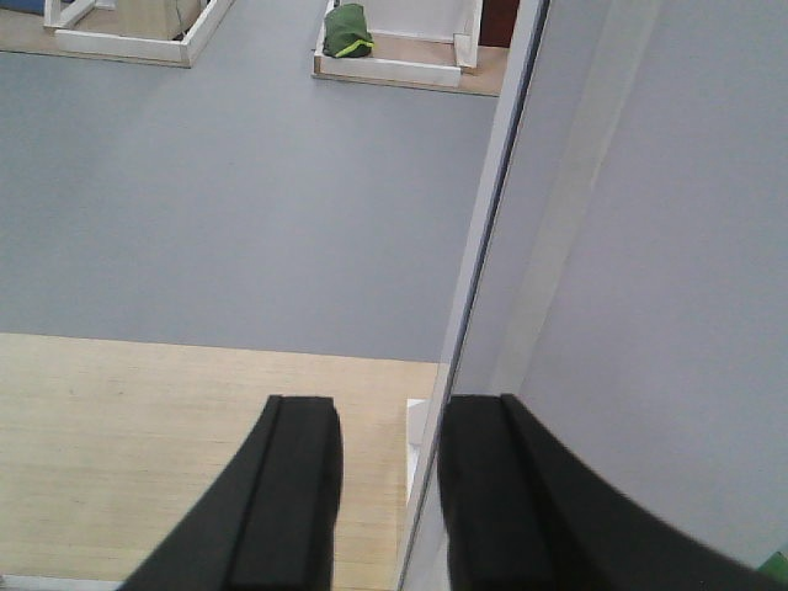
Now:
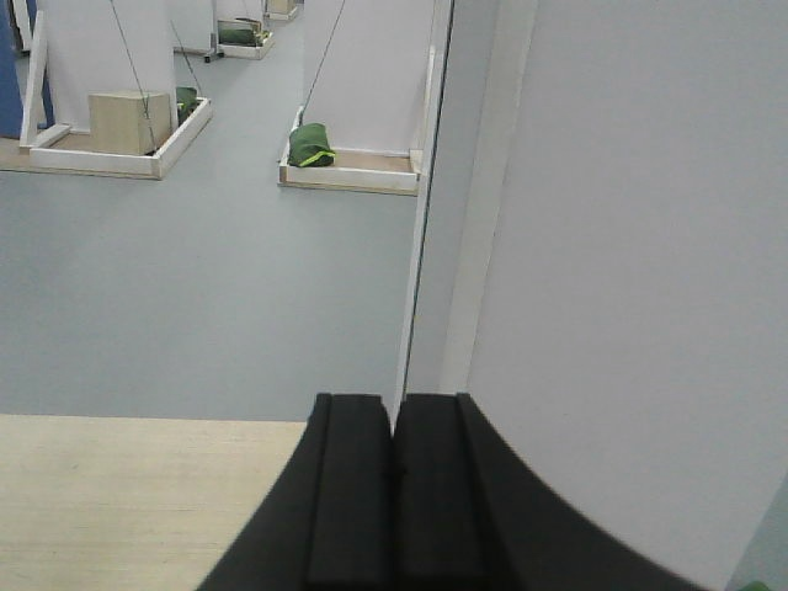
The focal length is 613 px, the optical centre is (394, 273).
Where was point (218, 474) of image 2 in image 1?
[255, 407]
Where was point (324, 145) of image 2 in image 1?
[362, 33]
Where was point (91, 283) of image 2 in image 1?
[126, 192]
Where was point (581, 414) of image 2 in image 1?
[621, 456]
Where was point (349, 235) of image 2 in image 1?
[385, 141]
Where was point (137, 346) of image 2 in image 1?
[173, 265]
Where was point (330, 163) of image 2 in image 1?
[368, 53]
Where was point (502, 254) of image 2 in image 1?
[557, 324]
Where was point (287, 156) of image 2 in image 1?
[322, 45]
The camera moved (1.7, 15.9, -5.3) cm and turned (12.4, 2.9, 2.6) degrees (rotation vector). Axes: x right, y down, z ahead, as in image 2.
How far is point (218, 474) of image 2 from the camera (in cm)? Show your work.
Same point in image 1: (255, 407)
Lens distortion: small
With the camera's turn undone = (255, 407) rotated by (-12.4, -2.9, -2.6) degrees = (220, 566)
Shift in y = 566 - 474 = 92 px
Pixels from centre = 566 - 273 = 293 px
Depth = (focal length × move down - pixels from centre × move ahead) / shift = (613 × 15.9 - 293 × (-5.3)) / 92 = (9746.7 - (-1552.9)) / 92 = 11299.6 / 92 = 122.8 cm
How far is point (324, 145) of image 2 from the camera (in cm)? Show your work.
Same point in image 1: (362, 33)
Lens distortion: small
With the camera's turn undone = (362, 33) rotated by (-12.4, -2.9, -2.6) degrees = (326, 178)
Shift in y = 178 - 145 = 33 px
Pixels from centre = 178 - 273 = -95 px
Depth = (focal length × move down - pixels from centre × move ahead) / shift = (613 × 15.9 - (-95) × (-5.3)) / 33 = (9746.7 - 503.5) / 33 = 9243.2 / 33 = 280.1 cm
